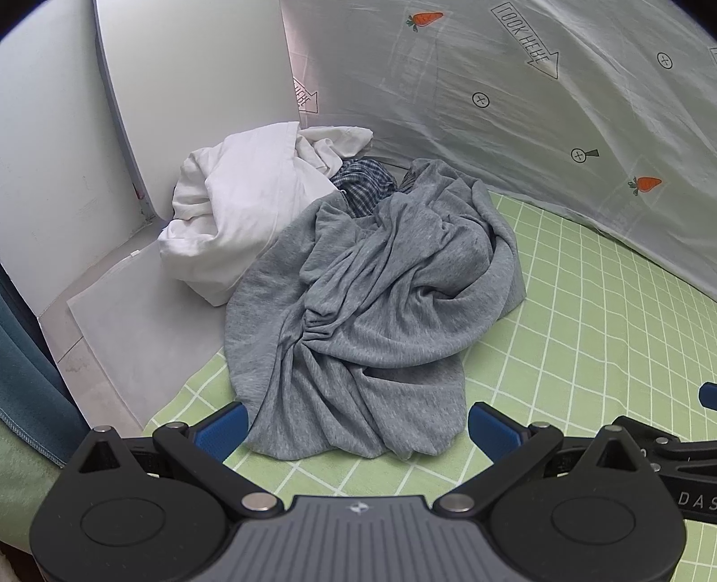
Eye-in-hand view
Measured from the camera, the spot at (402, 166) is 0.608 m away.
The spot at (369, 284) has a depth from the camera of 0.322 m.
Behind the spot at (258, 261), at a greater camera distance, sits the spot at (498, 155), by 0.173 m.
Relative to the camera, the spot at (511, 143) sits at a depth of 0.475 m.
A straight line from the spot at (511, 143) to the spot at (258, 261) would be 0.470 m long.
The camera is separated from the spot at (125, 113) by 0.325 m.
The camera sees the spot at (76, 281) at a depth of 0.406 m.
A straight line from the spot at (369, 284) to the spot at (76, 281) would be 0.487 m long.
